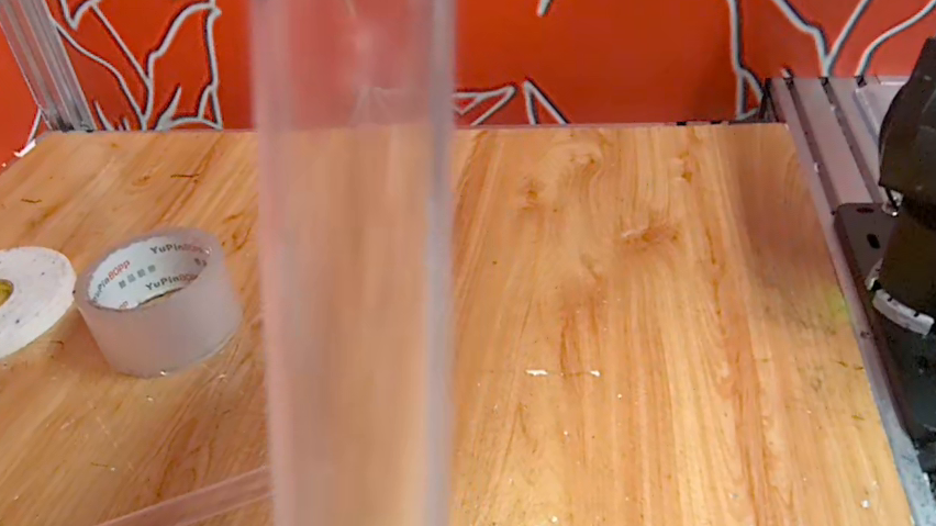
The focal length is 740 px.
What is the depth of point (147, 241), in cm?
49.5
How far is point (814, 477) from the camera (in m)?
0.361
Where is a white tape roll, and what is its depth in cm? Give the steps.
Location: (154, 315)
Edge pixels: (91, 331), (228, 276)
Apparent size = sqrt((228 - 91)**2 + (331 - 276)**2) = 148 px
Physical size ~ 8.8 cm
Distance = focal length * physical size / apparent size = 740 * 8.8 / 148 = 44.0 cm
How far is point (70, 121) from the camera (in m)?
0.822
